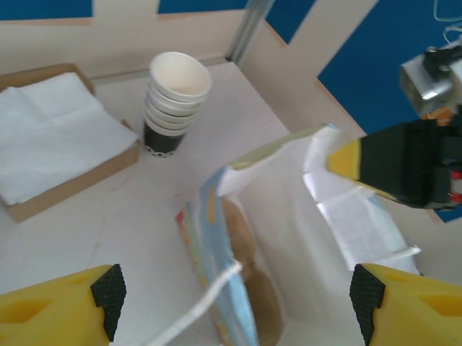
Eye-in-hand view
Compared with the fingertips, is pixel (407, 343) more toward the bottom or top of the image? bottom
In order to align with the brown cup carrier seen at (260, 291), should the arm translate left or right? right
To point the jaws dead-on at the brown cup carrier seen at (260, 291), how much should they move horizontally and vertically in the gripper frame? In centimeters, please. right 4, down 28
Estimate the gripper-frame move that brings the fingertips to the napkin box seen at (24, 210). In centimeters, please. left 29, down 14, forward 26
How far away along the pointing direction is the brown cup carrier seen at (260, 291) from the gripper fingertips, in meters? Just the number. 0.24
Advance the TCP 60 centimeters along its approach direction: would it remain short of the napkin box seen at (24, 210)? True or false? false
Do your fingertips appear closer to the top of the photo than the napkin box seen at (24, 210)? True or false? false
